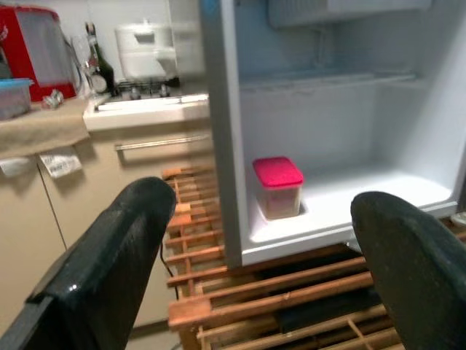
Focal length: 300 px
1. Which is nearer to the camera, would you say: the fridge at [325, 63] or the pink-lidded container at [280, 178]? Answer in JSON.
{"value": "pink-lidded container"}
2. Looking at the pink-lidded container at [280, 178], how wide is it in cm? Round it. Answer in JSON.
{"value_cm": 6}
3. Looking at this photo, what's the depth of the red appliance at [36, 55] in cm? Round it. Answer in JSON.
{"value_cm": 89}
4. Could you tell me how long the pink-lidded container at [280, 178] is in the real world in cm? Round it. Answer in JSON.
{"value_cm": 10}
